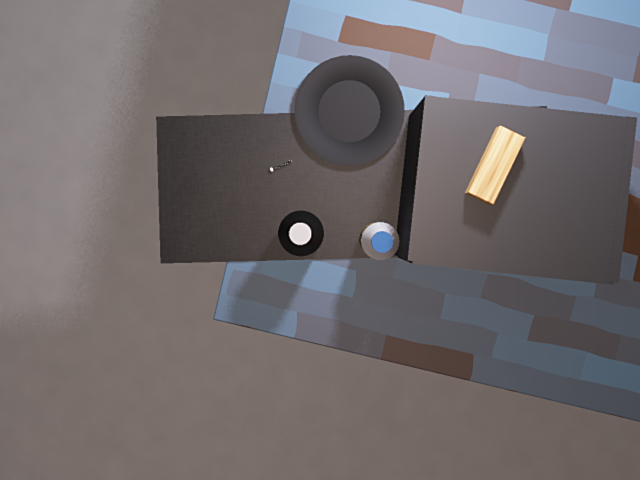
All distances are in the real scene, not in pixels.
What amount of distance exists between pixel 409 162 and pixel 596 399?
482mm

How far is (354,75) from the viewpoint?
152.2cm

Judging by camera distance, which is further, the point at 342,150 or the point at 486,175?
the point at 342,150

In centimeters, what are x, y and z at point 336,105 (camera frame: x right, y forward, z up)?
(2.5, 152.6, 20.7)

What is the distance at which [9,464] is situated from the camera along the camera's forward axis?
2.477 metres

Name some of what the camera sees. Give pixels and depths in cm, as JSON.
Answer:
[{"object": "block", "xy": [495, 165], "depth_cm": 126.2}, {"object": "bottle", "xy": [301, 233], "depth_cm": 136.1}]

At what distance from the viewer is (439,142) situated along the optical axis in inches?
50.88

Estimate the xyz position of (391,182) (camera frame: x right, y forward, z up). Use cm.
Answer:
(11.1, 153.2, 8.9)

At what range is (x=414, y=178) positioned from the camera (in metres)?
1.321

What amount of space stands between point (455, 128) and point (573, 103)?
330 millimetres

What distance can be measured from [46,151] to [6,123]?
0.397ft

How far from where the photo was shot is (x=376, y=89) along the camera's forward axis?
152.3 cm

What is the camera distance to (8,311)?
2.471 m

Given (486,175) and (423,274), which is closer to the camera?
(486,175)

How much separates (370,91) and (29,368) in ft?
4.455

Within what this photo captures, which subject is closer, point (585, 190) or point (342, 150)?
point (585, 190)

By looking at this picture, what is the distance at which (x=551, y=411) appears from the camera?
2.475m

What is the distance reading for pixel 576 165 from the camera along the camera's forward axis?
129.3 cm
